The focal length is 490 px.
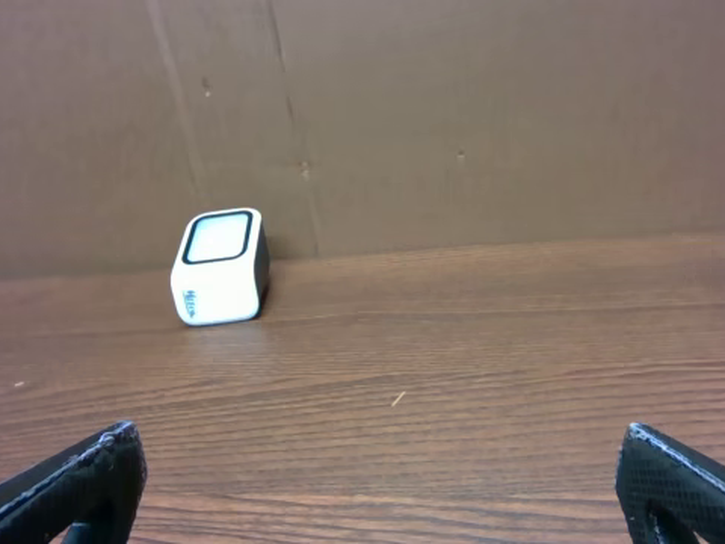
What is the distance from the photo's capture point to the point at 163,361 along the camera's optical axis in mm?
480

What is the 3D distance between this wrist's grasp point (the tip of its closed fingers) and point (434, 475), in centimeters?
24.1

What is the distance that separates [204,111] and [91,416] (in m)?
0.371

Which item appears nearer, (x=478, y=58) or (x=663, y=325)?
(x=663, y=325)

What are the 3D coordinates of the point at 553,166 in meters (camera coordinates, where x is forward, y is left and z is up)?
(0.562, -0.223, 0.122)

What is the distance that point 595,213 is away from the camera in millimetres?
576

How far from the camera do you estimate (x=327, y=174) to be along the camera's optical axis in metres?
0.612

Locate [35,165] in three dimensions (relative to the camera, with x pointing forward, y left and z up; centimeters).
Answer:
(67.7, 44.6, 14.6)

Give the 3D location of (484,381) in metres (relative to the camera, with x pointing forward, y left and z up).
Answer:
(0.386, -0.097, -0.087)

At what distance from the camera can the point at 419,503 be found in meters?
0.294

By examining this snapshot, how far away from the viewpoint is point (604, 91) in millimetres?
519

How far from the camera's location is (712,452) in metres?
0.293

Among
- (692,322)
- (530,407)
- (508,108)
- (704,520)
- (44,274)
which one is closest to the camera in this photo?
(704,520)

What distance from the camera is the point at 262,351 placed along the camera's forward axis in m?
0.471

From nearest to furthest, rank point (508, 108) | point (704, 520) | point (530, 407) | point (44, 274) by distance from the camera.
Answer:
1. point (704, 520)
2. point (530, 407)
3. point (508, 108)
4. point (44, 274)

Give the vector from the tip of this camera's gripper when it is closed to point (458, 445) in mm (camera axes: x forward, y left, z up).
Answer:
(235, -63, -83)

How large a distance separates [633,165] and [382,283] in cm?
31.7

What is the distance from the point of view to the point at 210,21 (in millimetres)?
556

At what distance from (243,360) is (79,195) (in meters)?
0.406

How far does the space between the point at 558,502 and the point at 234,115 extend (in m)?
0.528

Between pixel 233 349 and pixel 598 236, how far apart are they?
444mm

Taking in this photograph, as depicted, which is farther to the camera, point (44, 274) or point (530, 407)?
point (44, 274)

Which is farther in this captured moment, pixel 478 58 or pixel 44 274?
pixel 44 274

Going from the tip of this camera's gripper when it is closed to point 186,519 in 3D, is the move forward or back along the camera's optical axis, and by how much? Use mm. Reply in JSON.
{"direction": "forward", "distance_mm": 215}

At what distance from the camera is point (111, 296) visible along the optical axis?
638mm

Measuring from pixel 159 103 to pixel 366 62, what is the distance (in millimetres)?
263

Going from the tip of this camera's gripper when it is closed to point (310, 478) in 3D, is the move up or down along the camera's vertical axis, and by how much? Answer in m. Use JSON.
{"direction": "down", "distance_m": 0.102}
